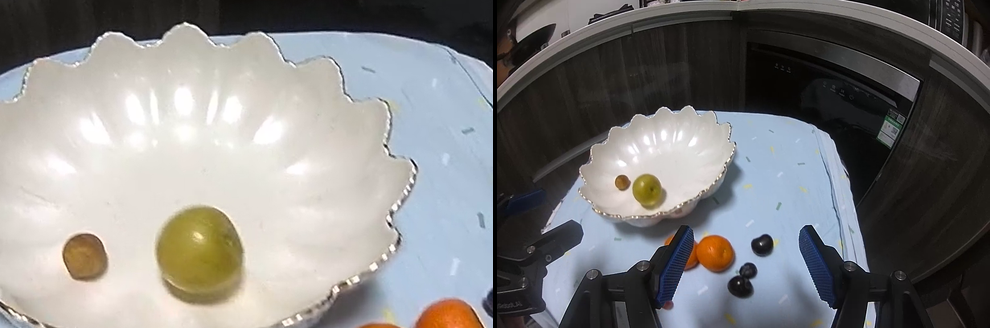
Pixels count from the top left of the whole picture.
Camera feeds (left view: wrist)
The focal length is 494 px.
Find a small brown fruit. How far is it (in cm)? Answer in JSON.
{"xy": [83, 256], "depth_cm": 27.1}
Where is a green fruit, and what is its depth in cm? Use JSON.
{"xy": [200, 254], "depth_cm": 25.6}
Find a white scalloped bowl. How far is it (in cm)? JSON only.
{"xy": [177, 111], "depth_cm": 38.2}
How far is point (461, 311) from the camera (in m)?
0.240
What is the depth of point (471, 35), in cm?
53.7
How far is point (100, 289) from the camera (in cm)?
27.7
